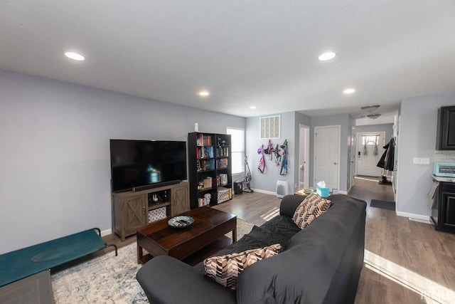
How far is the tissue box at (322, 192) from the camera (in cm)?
282.2
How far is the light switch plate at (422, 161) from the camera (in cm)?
352.0
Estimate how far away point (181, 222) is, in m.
2.334
